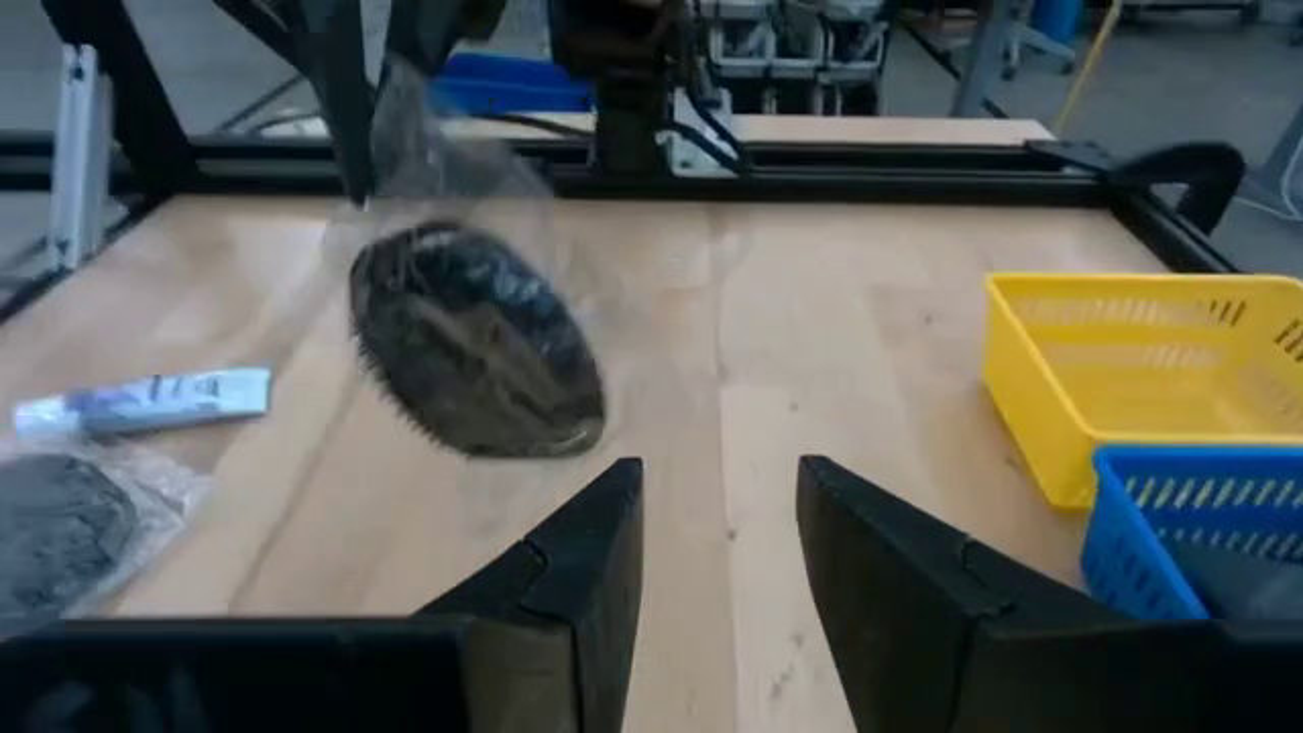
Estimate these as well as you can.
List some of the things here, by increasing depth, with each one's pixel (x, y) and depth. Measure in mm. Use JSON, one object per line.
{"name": "blue plastic basket", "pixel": [1247, 499], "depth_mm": 238}
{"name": "black item in plastic bag", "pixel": [66, 526], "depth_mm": 260}
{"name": "white blue tube", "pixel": [155, 402], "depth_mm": 311}
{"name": "yellow plastic basket", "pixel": [1073, 365], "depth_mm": 337}

